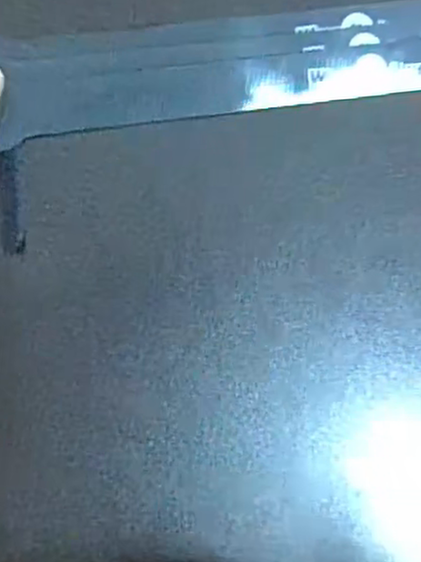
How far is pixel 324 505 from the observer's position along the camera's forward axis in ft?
1.003

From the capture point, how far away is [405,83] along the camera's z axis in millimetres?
271

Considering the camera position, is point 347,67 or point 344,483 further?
point 344,483

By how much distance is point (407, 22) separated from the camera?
0.272 metres

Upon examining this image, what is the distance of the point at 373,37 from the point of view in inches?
10.59

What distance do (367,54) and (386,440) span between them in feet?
0.541

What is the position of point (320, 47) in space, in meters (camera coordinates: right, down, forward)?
(0.043, -0.092, 0.267)

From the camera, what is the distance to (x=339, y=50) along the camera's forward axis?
26.8cm

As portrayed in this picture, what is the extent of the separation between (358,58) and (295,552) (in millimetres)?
210

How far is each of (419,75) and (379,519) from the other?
0.189 m

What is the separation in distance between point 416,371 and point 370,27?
0.478 feet

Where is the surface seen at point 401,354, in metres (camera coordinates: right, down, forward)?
(0.083, 0.032, 0.303)

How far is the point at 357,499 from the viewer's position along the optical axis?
0.307 m

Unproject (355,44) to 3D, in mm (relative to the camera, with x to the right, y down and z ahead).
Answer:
(56, -93, 268)

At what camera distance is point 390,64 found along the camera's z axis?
0.268 metres

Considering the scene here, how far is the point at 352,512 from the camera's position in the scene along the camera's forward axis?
30.6 centimetres

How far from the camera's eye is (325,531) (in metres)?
0.304

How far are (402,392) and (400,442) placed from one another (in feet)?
0.073

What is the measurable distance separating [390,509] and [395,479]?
0.044ft
